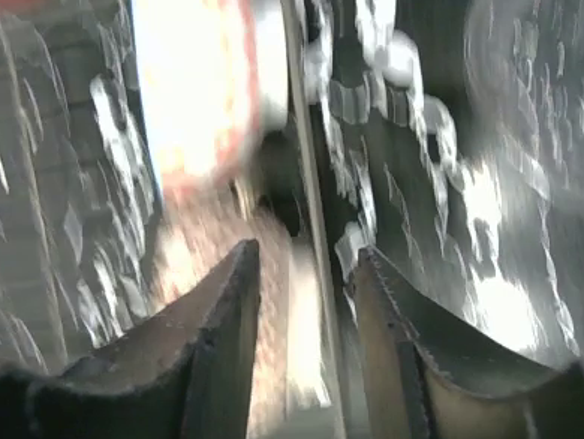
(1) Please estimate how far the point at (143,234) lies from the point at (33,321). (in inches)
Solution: They're about 4.0 in apart.
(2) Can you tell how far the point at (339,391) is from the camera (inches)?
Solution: Close to 13.6 in.
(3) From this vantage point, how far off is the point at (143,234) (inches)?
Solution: The depth is 14.3 in.
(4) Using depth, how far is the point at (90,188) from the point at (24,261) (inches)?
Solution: ~2.8 in
